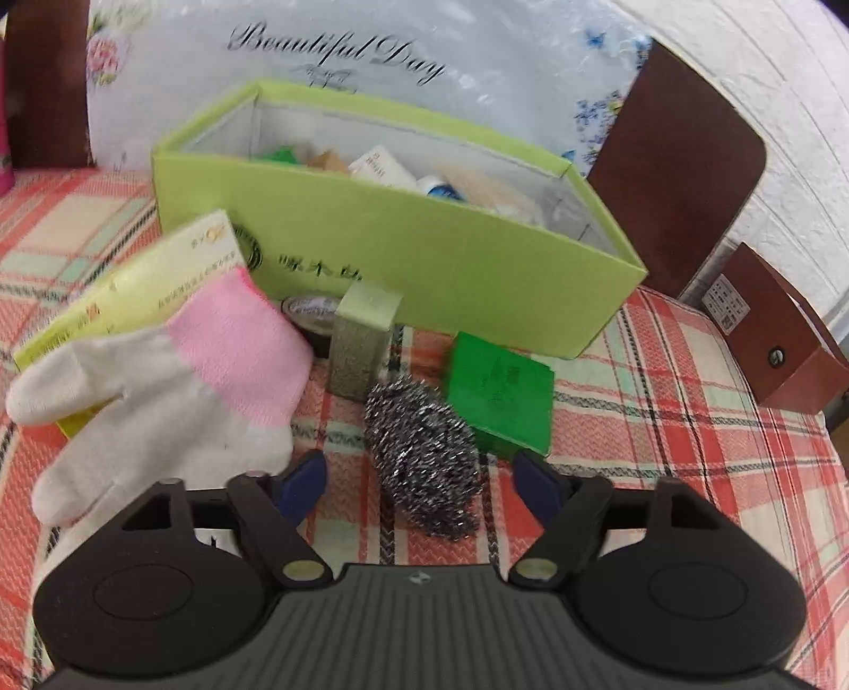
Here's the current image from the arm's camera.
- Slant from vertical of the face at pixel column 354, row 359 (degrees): 0
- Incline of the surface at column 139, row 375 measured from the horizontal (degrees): 37
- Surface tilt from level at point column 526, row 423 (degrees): 1
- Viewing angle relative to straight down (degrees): 43
